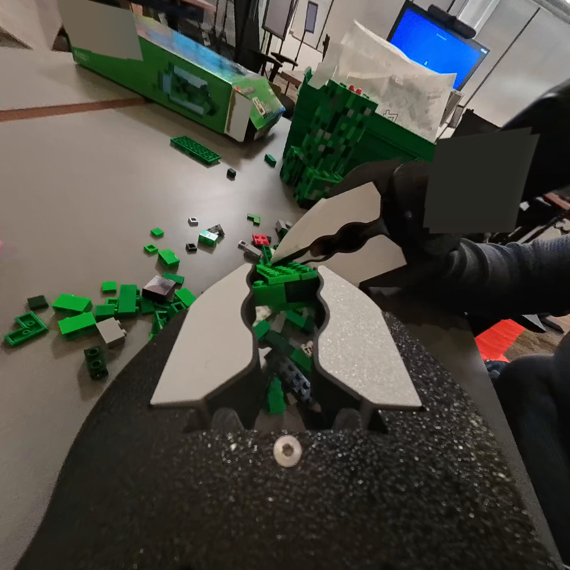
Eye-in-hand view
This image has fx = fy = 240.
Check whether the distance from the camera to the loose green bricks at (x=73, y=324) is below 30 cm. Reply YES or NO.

YES.

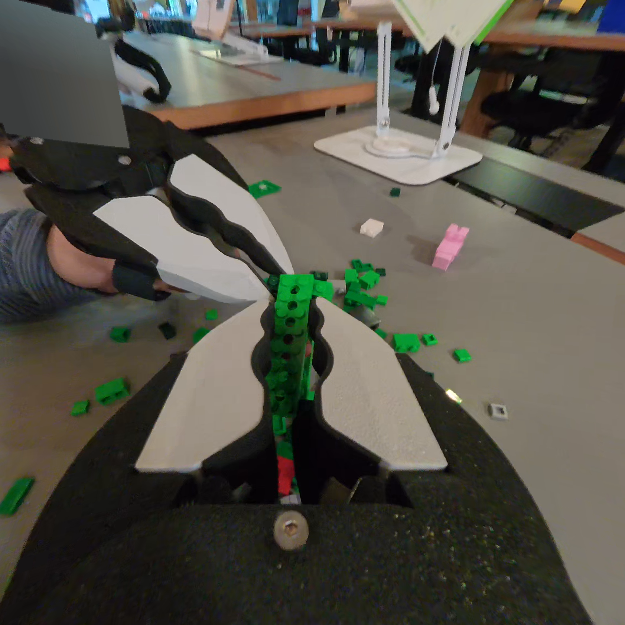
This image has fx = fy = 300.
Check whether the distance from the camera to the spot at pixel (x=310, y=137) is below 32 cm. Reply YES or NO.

NO.

